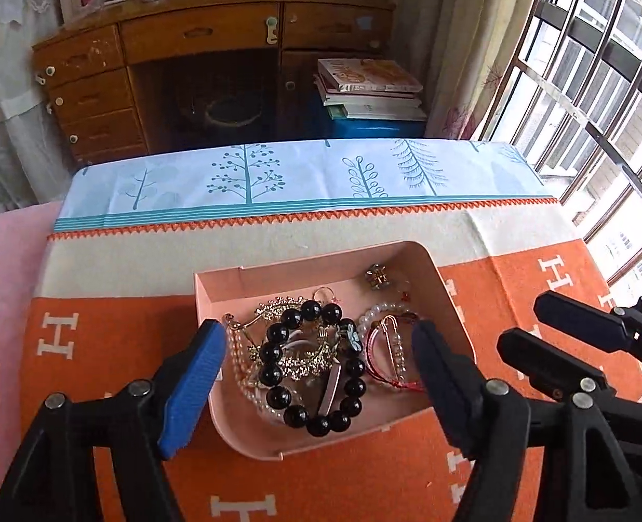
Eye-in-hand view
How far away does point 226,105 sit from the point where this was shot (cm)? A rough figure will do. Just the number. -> 114
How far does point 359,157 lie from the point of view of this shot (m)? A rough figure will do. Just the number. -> 0.37
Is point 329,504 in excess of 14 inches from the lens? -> no
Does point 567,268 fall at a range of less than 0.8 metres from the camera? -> yes
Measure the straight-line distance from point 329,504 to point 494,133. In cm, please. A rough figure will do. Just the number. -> 103
